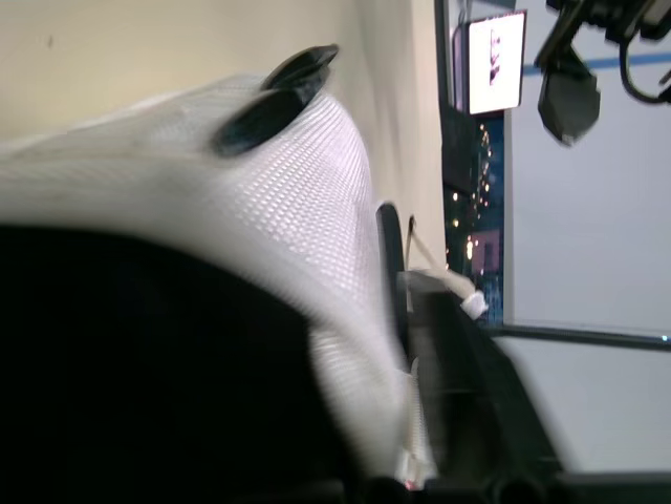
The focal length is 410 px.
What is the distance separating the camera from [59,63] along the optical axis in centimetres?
10.4

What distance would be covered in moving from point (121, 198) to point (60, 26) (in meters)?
0.062

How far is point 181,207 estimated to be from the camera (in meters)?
0.076

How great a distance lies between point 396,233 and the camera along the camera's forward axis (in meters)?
0.108

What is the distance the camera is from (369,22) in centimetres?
34.2

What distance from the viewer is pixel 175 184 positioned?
0.254 feet

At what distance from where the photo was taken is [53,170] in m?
0.079

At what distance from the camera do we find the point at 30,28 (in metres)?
0.098

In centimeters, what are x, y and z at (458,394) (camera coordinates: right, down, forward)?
(2.0, 2.2, 6.5)

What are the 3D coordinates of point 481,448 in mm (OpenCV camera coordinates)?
(22, 29, 62)

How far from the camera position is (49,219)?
0.250ft

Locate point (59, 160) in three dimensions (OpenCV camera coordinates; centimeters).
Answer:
(-5.4, -1.9, 8.0)

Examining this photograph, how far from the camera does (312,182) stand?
77mm

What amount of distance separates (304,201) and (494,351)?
0.142ft

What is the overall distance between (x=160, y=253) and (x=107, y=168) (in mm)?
20
